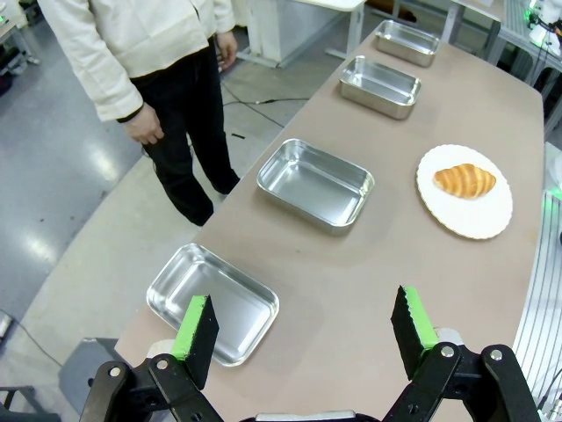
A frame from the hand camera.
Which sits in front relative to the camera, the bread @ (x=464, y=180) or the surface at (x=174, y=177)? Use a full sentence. Looking at the bread @ (x=464, y=180) and the surface at (x=174, y=177), the camera sits closer to the bread @ (x=464, y=180).
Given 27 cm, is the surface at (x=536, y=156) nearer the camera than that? no
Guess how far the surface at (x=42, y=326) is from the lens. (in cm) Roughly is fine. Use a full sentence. The estimated depth of the surface at (x=42, y=326) from the camera is 134 cm.
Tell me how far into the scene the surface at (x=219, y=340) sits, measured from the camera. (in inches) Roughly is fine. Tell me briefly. The surface at (x=219, y=340) is at a depth of 18 in.
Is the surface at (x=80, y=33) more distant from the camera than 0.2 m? yes
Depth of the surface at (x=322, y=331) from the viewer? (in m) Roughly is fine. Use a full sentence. The range from the camera to the surface at (x=322, y=331) is 0.47 m.
